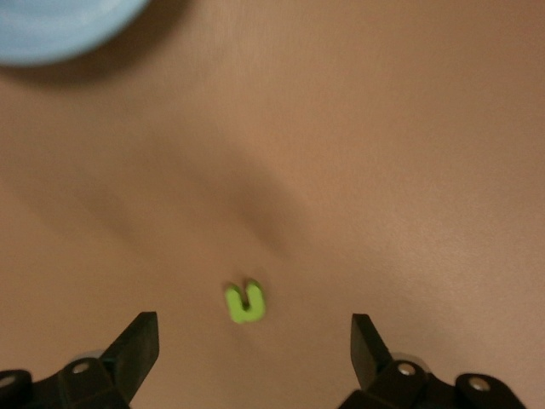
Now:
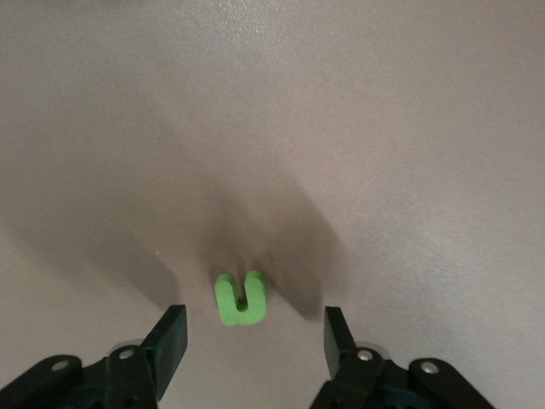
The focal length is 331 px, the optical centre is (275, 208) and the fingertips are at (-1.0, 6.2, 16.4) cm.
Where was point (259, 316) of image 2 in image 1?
[260, 314]
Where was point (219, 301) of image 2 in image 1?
[228, 304]
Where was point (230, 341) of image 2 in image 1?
[239, 334]
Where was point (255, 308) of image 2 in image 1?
[256, 308]
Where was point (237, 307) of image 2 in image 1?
[242, 308]
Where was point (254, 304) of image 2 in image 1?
[255, 305]
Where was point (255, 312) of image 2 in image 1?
[257, 311]
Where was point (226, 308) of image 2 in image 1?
[234, 309]
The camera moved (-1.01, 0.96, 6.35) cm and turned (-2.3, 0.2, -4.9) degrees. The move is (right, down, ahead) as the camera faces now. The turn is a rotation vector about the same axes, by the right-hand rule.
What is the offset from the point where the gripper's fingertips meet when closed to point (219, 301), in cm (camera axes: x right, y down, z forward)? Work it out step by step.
In image 1: (228, 304)
Lens distortion: small, but there's too little parallax to triangulate reliably
Depth ≈ 15.4 cm
Right of the camera = (x − centre x) × depth ÷ focal length = (219 − 275) × 15.4 ÷ 331 = -2.6 cm
Down from the camera = (y − centre y) × depth ÷ focal length = (301 − 208) × 15.4 ÷ 331 = 4.3 cm
Offset = (right, down, depth) − fingertips = (-2.6, 4.3, 15.4) − (-1.0, 6.2, 16.4) = (-1.6, -1.9, -1.0) cm
Would closing now pinch that exact spot? no
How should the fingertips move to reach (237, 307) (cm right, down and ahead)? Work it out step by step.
In image 1: (242, 308)
Lens distortion: small, but there's too little parallax to triangulate reliably
Depth ≈ 15.6 cm
Right of the camera = (x − centre x) × depth ÷ focal length = (237 − 275) × 15.6 ÷ 331 = -1.8 cm
Down from the camera = (y − centre y) × depth ÷ focal length = (307 − 208) × 15.6 ÷ 331 = 4.7 cm
Offset = (right, down, depth) − fingertips = (-1.8, 4.7, 15.6) − (-1.0, 6.2, 16.4) = (-0.8, -1.5, -0.8) cm
Would closing now pinch that exact spot? maybe
